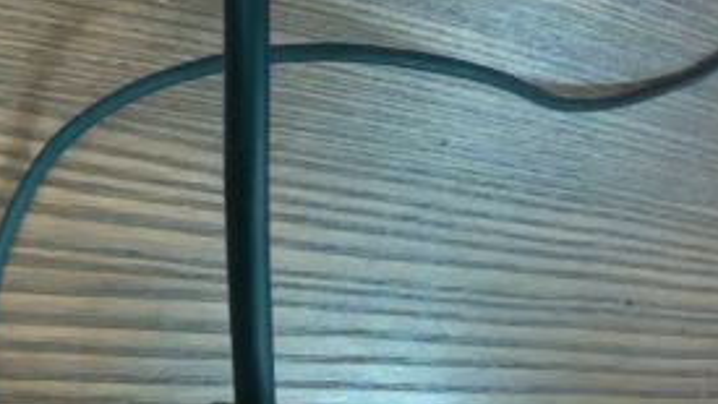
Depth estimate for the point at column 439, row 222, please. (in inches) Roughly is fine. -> I'd say 10 inches.
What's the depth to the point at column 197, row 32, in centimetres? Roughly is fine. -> Estimated at 20 centimetres.
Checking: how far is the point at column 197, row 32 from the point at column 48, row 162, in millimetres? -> I get 47 millimetres.
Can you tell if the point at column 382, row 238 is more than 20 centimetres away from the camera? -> yes
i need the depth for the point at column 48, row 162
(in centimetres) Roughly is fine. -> Estimated at 19 centimetres.
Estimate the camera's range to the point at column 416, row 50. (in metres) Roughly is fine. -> The depth is 0.23 metres.
